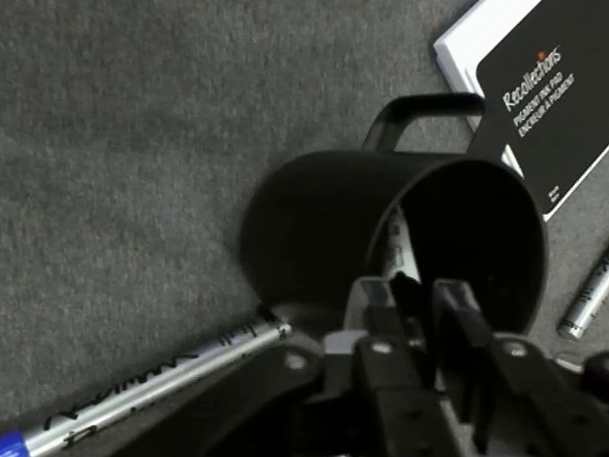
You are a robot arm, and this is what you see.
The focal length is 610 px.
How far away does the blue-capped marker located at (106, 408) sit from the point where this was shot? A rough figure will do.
244 mm.

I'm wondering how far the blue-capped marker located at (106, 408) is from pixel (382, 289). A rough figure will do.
142 mm.

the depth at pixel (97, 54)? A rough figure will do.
232 mm.

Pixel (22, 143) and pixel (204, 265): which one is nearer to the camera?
Pixel (22, 143).

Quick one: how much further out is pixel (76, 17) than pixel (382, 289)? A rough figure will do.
67 mm.

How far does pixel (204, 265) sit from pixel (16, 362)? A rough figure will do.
82 mm.

